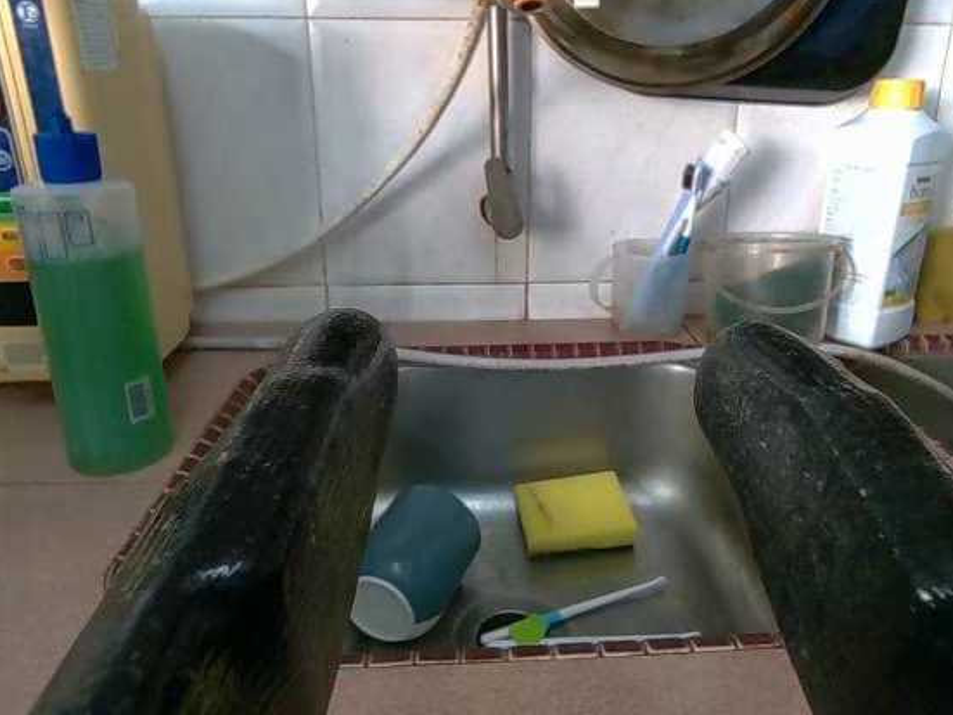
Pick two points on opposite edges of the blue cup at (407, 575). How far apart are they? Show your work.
Actual size: about 11.5 cm
Edge pixels: (377, 639), (448, 490)
Size in the image = sqrt((448 - 377)^2 + (639 - 490)^2) = 165 px
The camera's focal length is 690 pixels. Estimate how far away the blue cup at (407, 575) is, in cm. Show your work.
Distance from the camera = focal length * actual size / size in the image = 690 * 11.5 / 165 = 48.1 cm
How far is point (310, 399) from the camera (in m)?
0.07
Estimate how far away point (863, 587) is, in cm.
6.3
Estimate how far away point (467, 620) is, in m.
0.52
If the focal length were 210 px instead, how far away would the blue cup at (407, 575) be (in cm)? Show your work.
Distance from the camera = focal length * actual size / size in the image = 210 * 11.5 / 165 = 14.6 cm
